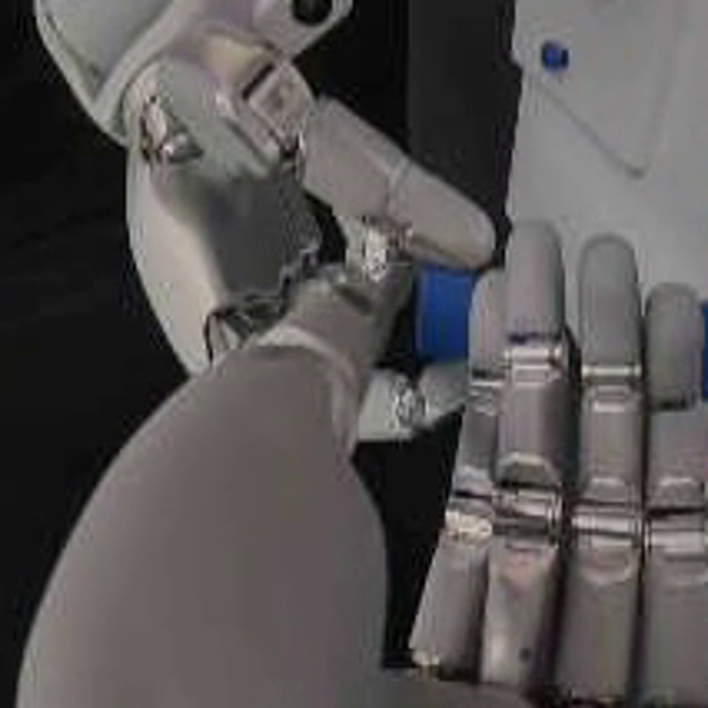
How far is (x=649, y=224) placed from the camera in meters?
0.18

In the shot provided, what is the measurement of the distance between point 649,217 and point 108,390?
1.07 m

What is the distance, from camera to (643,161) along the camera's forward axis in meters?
0.18

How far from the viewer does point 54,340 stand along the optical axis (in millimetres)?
1096

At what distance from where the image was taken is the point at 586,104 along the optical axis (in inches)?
8.10

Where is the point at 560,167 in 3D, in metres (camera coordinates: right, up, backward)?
(0.125, 0.095, -0.257)

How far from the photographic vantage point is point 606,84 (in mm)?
186

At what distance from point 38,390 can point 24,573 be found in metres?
0.41

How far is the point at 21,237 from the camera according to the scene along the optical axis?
1366mm

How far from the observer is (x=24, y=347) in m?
1.09

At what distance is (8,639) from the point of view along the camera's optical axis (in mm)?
649

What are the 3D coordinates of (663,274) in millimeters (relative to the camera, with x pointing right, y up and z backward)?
(140, 33, -179)

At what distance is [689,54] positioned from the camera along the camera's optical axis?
13.7 centimetres

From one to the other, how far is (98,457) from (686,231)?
1013mm

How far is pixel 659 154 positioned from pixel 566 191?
0.09m

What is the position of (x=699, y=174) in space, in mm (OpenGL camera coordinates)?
(136, 62, -146)
